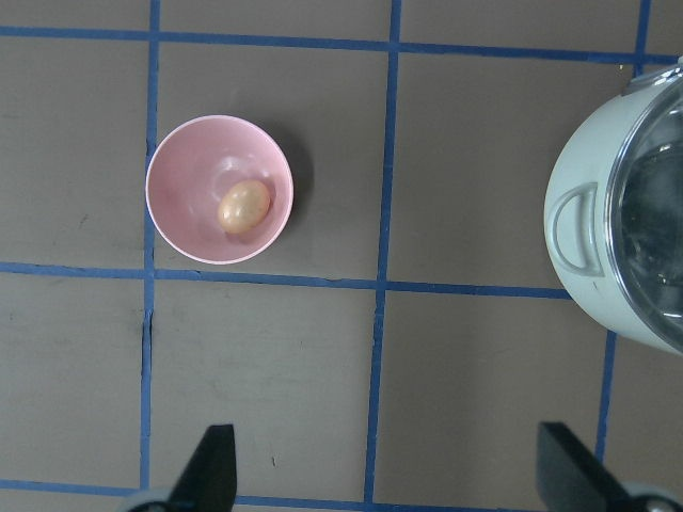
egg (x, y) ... <243, 206>
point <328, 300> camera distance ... 509 mm
